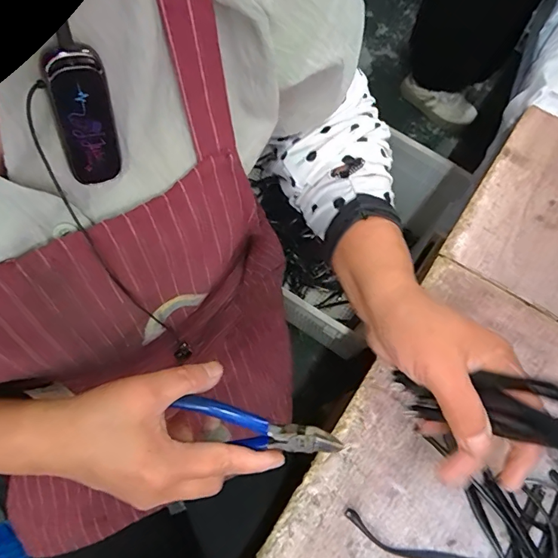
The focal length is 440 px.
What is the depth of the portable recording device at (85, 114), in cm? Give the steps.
Opposite edges: (66, 49), (99, 183)
Physical span ≈ 6.4 cm
Span in the image = √((99 − 66)² + (183 − 49)²) = 138 px
Depth = focal length × physical span ÷ span in the image = 440 × 6.4 ÷ 138 = 20.4 cm
